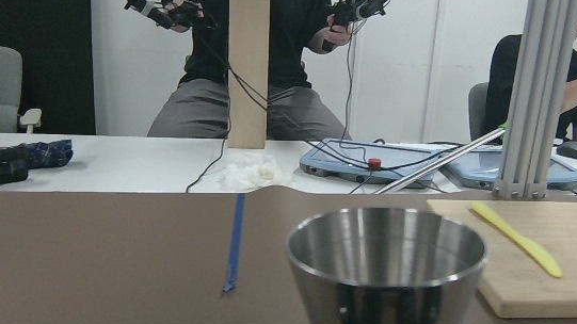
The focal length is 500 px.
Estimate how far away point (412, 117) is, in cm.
270.8
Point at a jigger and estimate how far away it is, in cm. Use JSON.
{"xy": [397, 297], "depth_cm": 17.5}
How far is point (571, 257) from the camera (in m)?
0.509
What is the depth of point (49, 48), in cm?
216.5
